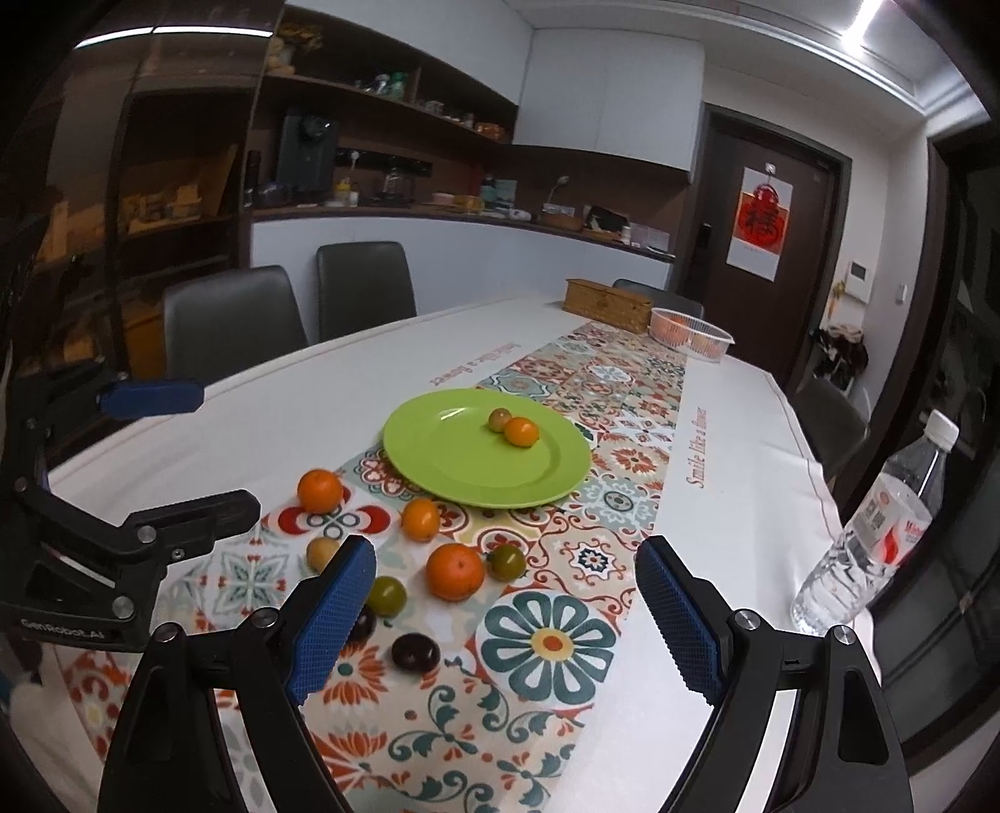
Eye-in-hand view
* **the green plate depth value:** 0.403 m.
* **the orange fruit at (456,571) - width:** 0.039 m.
